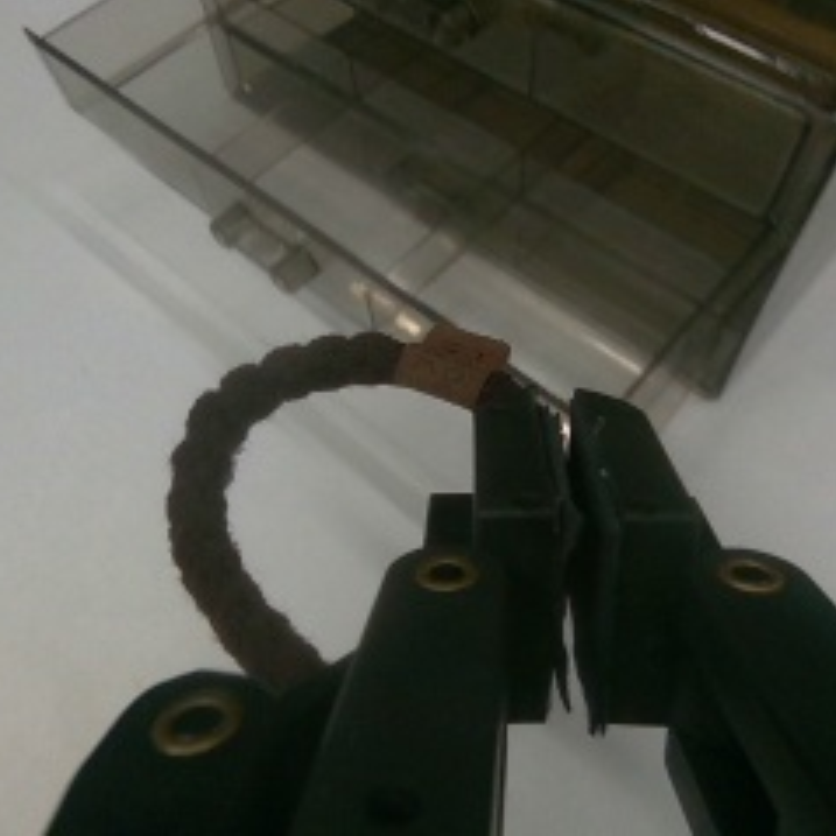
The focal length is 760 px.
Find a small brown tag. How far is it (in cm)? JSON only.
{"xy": [445, 369], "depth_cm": 9.9}
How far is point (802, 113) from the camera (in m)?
0.157
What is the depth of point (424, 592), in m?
0.070
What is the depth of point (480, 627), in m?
0.065
